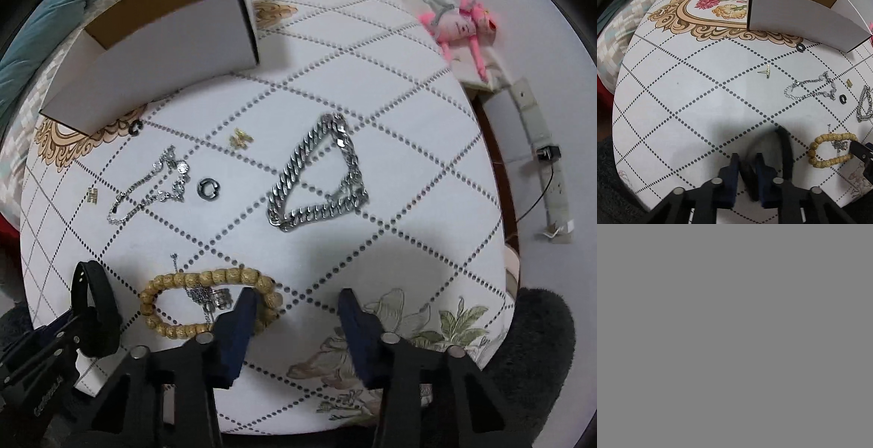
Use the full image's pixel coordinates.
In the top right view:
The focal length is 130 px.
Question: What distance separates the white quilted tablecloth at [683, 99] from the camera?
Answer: 135 millimeters

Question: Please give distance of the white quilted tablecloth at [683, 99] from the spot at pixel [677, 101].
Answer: 8 millimeters

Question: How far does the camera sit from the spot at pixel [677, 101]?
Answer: 135 millimeters

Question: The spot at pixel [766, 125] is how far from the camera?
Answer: 128 millimeters

